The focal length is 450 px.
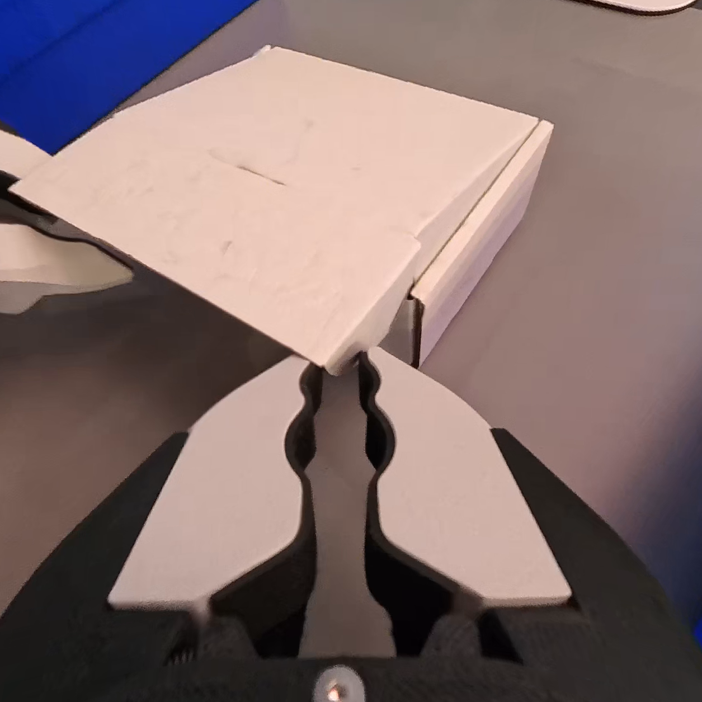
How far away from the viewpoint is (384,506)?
0.250 feet

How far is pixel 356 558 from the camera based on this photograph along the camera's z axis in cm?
16.6

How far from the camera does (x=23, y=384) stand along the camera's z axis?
0.222 m

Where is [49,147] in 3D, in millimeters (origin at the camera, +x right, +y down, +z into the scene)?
(-200, -132, 307)

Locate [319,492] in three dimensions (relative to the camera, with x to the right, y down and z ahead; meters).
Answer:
(-0.013, 0.059, 0.180)

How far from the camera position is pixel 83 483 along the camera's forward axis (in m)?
0.192

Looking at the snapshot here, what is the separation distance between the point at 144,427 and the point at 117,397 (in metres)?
0.023

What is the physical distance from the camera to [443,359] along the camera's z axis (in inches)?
8.08

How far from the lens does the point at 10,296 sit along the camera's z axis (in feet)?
0.607

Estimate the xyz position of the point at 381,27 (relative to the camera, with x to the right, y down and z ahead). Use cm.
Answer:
(2.2, -23.3, 34.8)

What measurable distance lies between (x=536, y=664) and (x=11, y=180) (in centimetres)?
23.7

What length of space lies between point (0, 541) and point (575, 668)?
0.727 ft

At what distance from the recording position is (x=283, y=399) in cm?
10.5

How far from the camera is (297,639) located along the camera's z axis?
15.3 centimetres

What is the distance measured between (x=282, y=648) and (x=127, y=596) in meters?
0.115

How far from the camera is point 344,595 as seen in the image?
15.9 centimetres
